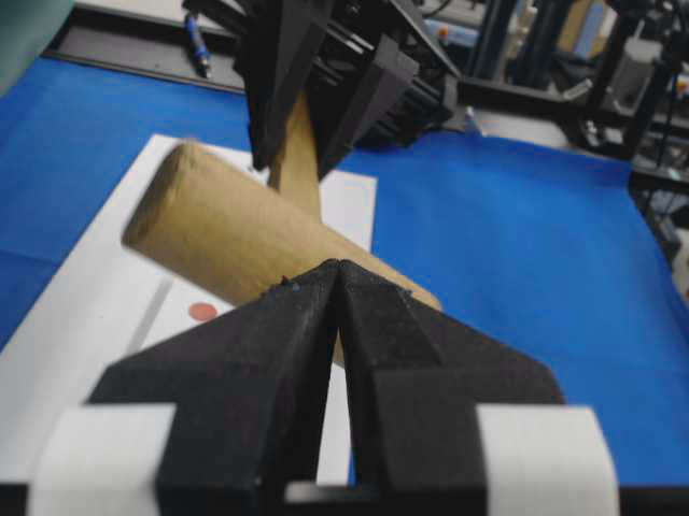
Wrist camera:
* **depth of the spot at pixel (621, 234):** 68 centimetres.
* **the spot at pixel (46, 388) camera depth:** 41 centimetres.
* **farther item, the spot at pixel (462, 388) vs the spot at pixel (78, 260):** The spot at pixel (78, 260).
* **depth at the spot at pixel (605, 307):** 58 centimetres.
